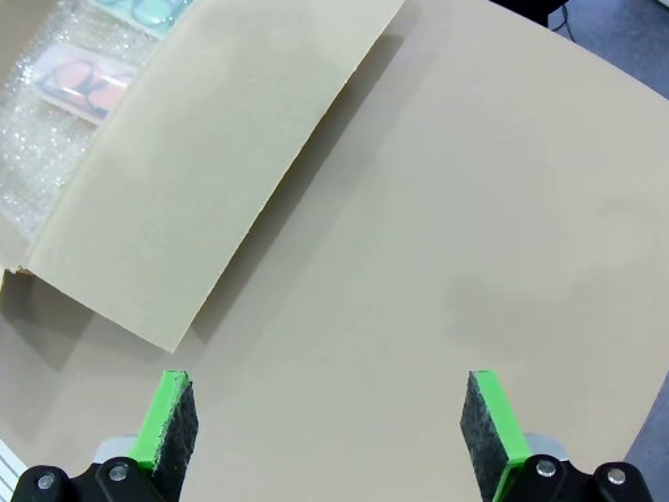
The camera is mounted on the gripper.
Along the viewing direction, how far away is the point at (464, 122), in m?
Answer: The camera is 0.367 m from the point at (464, 122).
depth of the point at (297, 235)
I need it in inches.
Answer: 14.5 in, roughly.
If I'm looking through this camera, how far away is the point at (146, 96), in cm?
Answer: Somewhere near 30.2 cm.
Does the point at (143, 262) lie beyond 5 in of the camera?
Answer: yes
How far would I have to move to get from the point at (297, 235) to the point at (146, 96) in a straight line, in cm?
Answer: approx 15.4 cm
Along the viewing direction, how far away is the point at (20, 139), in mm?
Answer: It's 423 mm away.
